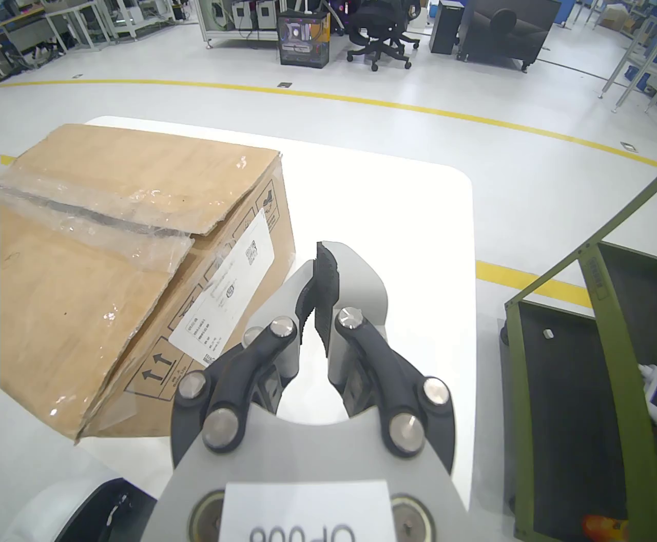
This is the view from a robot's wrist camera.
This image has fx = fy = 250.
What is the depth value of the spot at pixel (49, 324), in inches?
5.7
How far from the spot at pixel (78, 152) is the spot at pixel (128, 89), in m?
3.050
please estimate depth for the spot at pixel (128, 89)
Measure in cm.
228.2
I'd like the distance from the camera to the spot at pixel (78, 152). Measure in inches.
9.5
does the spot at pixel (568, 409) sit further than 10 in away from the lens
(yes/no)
yes
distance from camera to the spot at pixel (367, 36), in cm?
249.6
